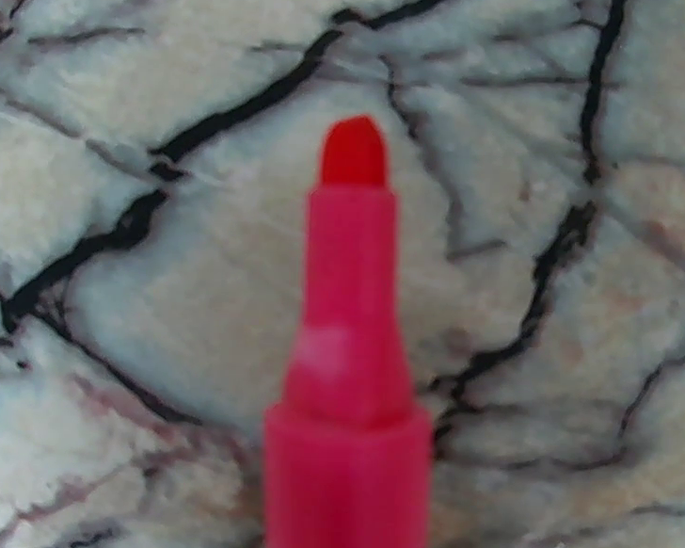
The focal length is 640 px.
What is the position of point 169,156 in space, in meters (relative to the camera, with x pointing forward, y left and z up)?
(0.100, 0.028, 0.019)

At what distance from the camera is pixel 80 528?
9.6cm

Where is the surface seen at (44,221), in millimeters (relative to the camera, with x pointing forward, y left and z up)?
(100, 51, 9)

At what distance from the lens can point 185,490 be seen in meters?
0.10

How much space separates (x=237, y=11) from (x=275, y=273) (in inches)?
1.80

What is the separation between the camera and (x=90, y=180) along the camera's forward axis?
0.10m

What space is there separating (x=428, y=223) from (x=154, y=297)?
0.04 metres

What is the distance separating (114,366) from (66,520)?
30 mm

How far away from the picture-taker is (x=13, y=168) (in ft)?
0.33

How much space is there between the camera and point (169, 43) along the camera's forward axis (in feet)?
0.33

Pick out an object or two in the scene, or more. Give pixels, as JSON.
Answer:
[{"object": "pink pen", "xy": [346, 394]}]

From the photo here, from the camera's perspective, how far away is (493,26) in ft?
0.33

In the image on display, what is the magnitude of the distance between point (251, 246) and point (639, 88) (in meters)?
0.07

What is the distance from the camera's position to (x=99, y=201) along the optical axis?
0.326ft

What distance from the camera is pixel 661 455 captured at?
9.4 cm
